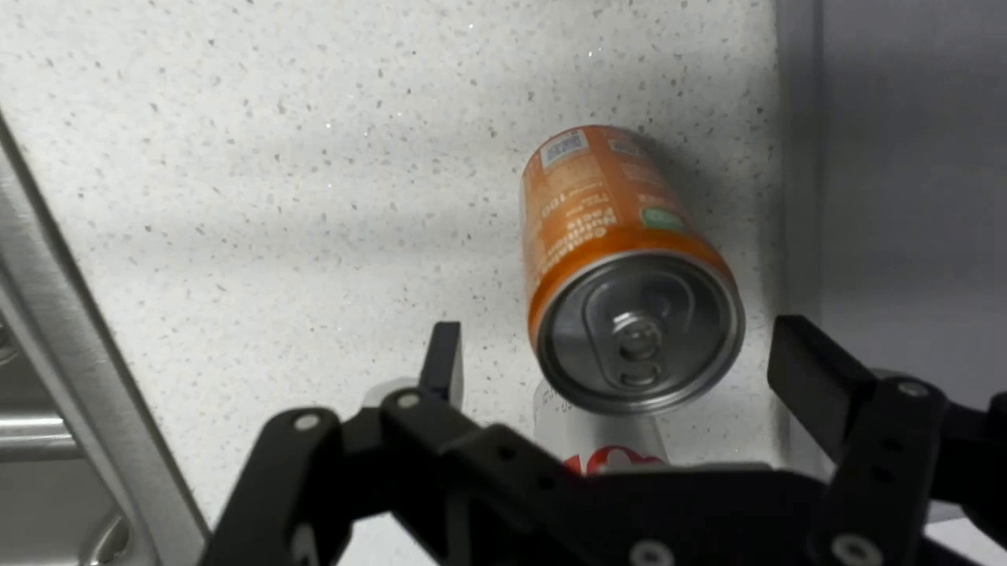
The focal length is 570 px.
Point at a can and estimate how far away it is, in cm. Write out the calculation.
Pixel: (634, 301)
Edges: (529, 308), (699, 235)
Span in the image = sqrt((699 - 529)**2 + (308 - 235)**2) = 185 px
Real span ~ 4.7 cm
Depth = focal length * real span / span in the image = 570 * 4.7 / 185 = 14.5 cm
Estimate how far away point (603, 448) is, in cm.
22.6
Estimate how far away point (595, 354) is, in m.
0.152
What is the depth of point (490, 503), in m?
0.086
